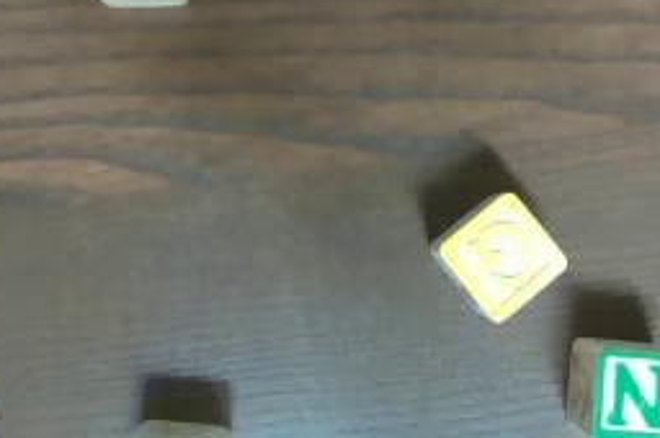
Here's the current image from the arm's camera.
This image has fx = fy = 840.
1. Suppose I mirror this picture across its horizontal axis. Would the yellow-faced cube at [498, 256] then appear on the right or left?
right
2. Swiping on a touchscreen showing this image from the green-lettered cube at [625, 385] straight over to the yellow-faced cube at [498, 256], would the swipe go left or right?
left
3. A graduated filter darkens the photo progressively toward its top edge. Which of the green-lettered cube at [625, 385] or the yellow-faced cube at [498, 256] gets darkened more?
the yellow-faced cube
